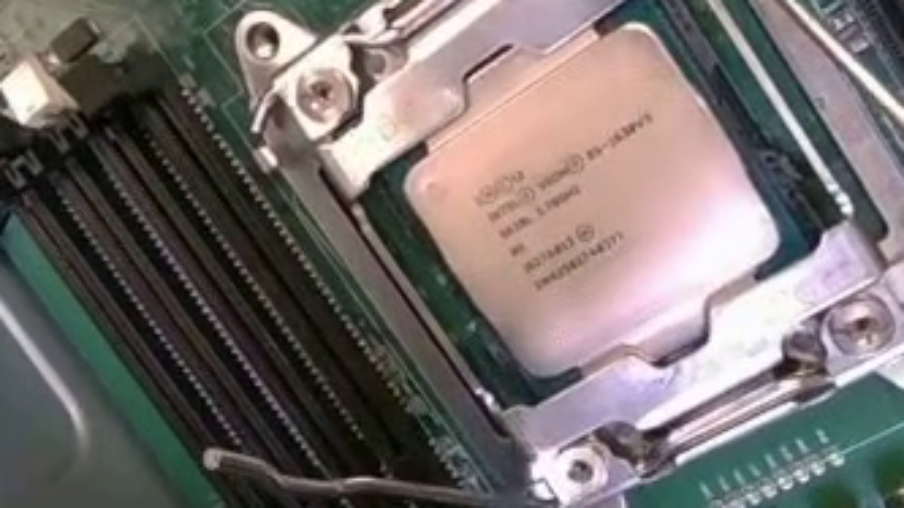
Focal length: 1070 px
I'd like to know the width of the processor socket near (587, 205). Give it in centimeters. For the processor socket near (587, 205), the width is 4.2 centimeters.
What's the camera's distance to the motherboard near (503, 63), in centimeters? The motherboard near (503, 63) lies at roughly 15.1 centimeters from the camera.
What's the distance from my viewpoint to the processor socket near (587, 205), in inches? Along the camera's viewing axis, the processor socket near (587, 205) is 6.0 inches out.
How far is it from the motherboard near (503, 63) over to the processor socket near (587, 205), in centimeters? Measured in 3D, the distance from the motherboard near (503, 63) to the processor socket near (587, 205) is 2.3 centimeters.
